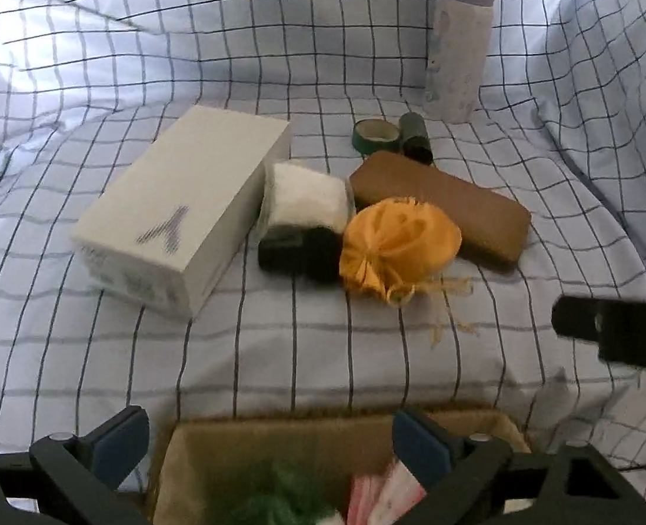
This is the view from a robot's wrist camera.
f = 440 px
Prompt: What distance separates the white box at pixel <182, 209> from the camera?
Response: ~0.273m

Prompt: The white folded cloth at pixel <305, 199>: more than 0.6m from the lens or not?
Response: no

Prompt: Say the depth of the pink-striped plush at pixel <385, 498>.
Response: ~0.229m

Prompt: what is distance of the wicker basket at pixel <329, 436> to the camera
Response: ~0.245m

Prompt: So how far is the wicker basket at pixel <329, 436> from point <619, 432>?
Response: ~0.227m

Prompt: Between the green plush at pixel <282, 507> and the dark small cylinder at pixel <414, 136>, which is at greater depth?
Response: the dark small cylinder

Prompt: Estimate the distance between the camera and point <613, 233>.
Response: ~0.338m

